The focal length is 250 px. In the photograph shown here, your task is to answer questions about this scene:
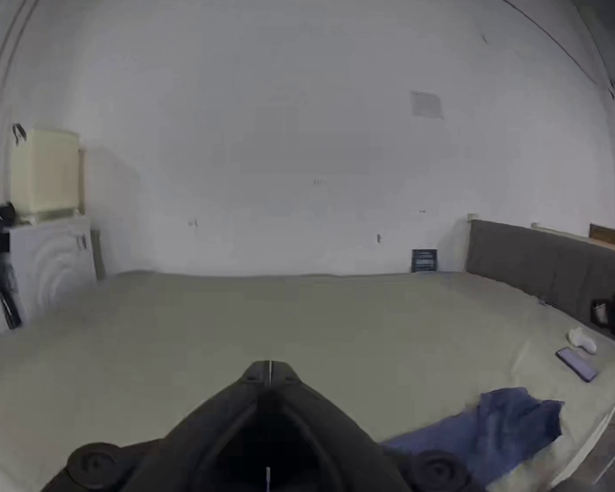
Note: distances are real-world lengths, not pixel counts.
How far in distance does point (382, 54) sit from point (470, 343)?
1.479 metres

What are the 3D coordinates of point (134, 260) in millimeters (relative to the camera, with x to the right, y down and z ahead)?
(-967, 69, 1166)

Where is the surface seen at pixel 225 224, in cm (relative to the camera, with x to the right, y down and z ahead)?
(-41.0, -11.4, 120.5)

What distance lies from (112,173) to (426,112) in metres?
1.828

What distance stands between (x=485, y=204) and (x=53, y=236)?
2.372 meters

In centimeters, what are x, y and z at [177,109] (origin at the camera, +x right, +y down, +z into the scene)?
(-66.1, -74.1, 107.3)

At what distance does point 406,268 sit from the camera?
53.55 inches

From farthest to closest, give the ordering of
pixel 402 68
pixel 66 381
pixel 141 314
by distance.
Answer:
pixel 402 68
pixel 141 314
pixel 66 381

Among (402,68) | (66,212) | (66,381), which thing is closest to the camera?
(66,381)

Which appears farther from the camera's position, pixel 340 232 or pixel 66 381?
pixel 340 232

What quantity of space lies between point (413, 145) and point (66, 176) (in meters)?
1.904

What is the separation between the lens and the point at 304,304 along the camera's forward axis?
857mm

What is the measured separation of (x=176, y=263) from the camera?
47.27 inches

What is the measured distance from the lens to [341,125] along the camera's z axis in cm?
119.4

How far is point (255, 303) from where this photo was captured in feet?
2.733

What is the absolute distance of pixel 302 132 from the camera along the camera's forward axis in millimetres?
1181

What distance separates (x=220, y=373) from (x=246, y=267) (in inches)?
32.58

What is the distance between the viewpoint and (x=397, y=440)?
295 millimetres

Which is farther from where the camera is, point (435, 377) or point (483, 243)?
point (483, 243)

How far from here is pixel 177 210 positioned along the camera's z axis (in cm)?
116.2

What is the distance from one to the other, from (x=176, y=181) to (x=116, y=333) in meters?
0.861

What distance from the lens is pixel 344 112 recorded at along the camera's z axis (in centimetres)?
118.5

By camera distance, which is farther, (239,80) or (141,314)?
(239,80)
